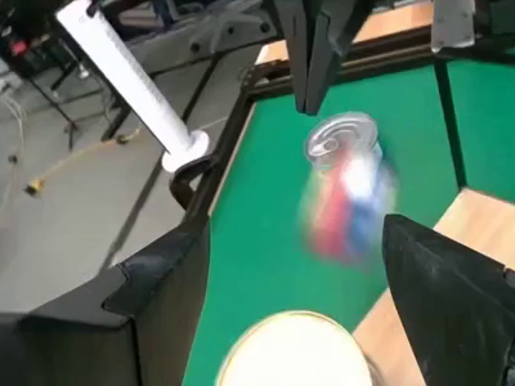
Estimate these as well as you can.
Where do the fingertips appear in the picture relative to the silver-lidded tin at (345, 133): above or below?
In the picture, the fingertips are below the silver-lidded tin at (345, 133).
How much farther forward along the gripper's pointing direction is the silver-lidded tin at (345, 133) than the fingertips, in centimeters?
Close to 35.7 cm.
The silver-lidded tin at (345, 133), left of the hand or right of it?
Right, no doubt.
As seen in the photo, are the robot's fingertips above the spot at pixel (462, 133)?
No.
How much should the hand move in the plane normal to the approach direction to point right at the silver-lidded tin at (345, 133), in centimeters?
It's 8.2 cm to the right and 7.9 cm down in the gripper's frame.
